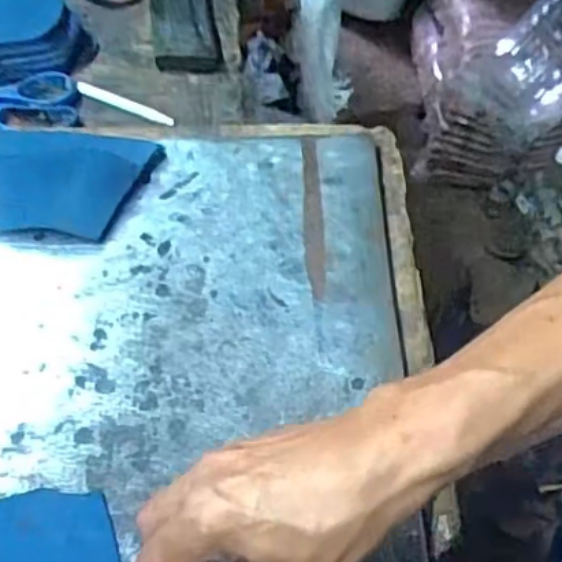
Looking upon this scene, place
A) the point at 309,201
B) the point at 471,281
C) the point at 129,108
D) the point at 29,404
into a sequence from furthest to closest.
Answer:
the point at 471,281
the point at 129,108
the point at 309,201
the point at 29,404

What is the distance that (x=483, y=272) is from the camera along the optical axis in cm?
173.5

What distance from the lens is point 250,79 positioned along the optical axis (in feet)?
3.660

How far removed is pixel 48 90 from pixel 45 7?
0.259 ft

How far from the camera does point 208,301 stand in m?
0.487

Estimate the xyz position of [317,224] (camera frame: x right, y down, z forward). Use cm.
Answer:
(2.5, -3.8, 52.7)

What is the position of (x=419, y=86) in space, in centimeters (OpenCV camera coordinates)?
(36.4, -51.0, 205.9)

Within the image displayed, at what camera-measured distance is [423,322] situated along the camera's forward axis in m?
0.490

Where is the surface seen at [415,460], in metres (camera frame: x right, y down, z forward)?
(0.053, 0.071, 0.301)

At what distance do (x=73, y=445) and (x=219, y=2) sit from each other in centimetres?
47.4

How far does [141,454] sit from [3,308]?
0.135 m

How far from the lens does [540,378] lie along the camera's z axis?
0.307m

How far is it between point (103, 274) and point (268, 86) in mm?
692

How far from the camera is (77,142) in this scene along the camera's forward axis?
0.536m

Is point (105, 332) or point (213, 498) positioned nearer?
point (213, 498)

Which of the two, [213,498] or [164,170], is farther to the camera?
[164,170]

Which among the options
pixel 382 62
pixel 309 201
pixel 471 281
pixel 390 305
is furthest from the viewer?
pixel 382 62

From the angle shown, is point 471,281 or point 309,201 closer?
point 309,201

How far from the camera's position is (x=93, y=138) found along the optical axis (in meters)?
0.544

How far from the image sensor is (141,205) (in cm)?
53.0

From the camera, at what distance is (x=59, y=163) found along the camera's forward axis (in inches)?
20.54

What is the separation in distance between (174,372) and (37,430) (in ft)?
0.273

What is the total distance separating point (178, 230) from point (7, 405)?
0.158m
